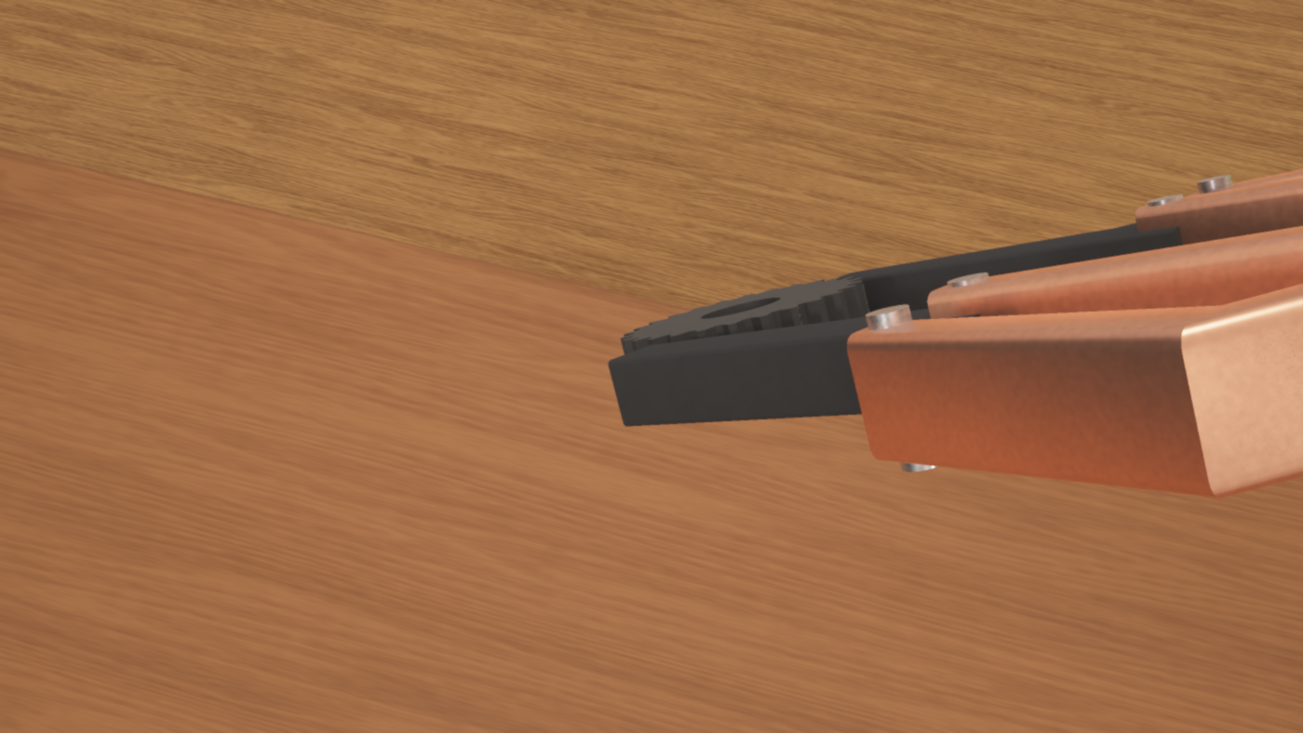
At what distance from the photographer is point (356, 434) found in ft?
1.550

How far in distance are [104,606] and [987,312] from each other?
0.375m

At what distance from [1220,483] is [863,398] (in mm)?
44

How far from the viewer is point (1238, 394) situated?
103mm

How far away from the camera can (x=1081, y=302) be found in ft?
0.462

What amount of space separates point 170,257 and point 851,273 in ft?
1.143

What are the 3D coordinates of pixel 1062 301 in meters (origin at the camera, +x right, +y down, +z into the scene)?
(0.042, -0.007, 0.142)

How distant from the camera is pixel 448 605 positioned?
445 millimetres

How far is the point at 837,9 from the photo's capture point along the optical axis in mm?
1731

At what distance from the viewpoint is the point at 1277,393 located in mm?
103

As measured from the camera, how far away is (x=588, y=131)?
1.656 meters

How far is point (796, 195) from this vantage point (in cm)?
160.8

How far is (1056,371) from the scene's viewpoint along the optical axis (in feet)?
0.379

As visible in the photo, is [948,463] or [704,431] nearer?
[948,463]

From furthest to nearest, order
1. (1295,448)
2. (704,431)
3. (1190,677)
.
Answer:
1. (704,431)
2. (1190,677)
3. (1295,448)

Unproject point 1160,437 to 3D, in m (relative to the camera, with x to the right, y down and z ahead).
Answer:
(0.039, 0.005, 0.107)

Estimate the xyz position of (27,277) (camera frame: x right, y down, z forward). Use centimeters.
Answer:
(-22.5, -3.2, 50.4)

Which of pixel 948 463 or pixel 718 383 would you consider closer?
pixel 948 463

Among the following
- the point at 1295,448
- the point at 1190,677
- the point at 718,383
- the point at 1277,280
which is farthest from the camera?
the point at 1190,677

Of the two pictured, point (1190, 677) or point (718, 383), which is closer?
point (718, 383)

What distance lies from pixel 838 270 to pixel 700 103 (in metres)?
0.278

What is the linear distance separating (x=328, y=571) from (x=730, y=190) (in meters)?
1.210
